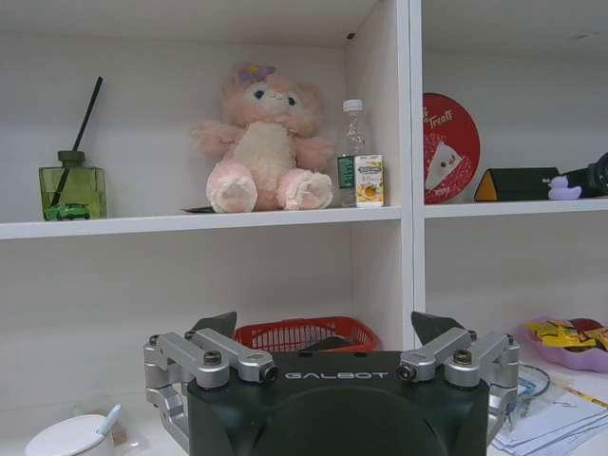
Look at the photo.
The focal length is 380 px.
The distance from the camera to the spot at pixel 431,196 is 73.9 centimetres.
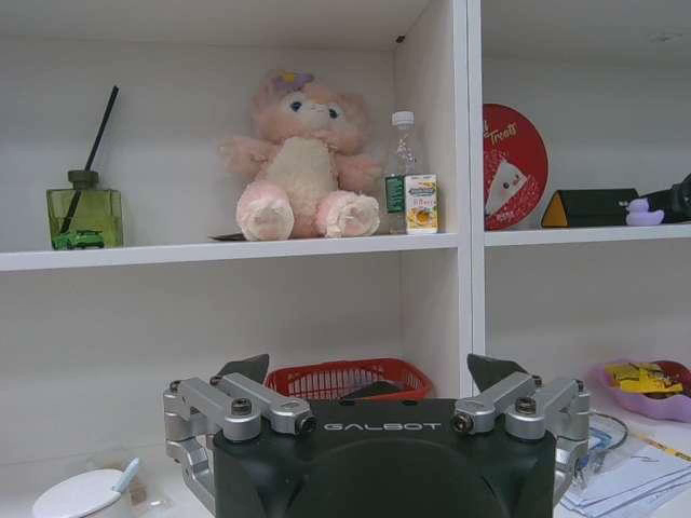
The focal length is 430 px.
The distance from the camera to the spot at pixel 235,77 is 70.4 centimetres.
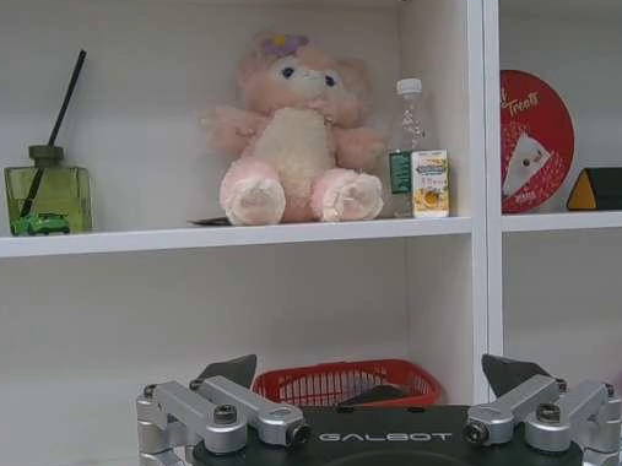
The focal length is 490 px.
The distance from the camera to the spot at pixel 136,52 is 71.4 centimetres.
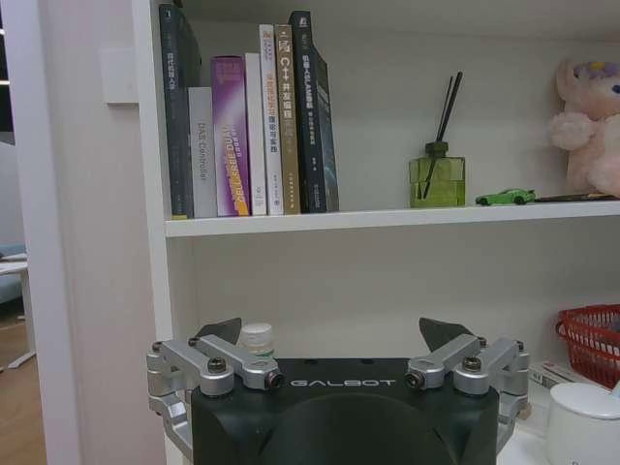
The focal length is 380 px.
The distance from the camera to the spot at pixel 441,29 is 68.4 centimetres.
